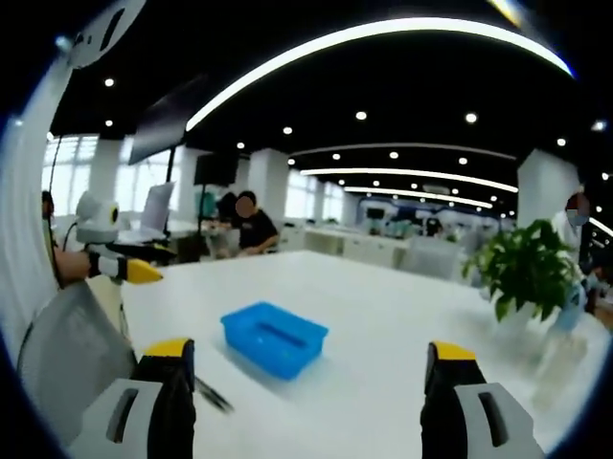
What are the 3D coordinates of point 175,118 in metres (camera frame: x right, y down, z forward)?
(-0.569, -0.541, 0.599)

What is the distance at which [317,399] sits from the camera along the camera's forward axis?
0.753ft

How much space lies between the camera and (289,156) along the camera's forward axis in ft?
13.157

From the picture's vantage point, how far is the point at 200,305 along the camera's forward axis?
0.454 meters

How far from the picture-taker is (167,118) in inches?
24.66

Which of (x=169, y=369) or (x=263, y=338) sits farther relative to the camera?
(x=263, y=338)

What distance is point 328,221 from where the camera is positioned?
5195 millimetres

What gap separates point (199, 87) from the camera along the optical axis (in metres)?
1.767

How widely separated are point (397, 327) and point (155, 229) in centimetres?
99.7

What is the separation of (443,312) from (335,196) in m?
4.853

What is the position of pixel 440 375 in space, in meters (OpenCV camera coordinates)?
(0.057, 0.057, 0.061)

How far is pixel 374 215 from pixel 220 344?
5177 millimetres

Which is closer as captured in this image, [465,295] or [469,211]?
[465,295]

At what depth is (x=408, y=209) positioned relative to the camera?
467.2 cm

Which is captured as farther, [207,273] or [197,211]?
[197,211]

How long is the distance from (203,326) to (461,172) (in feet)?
16.385

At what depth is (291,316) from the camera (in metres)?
0.382
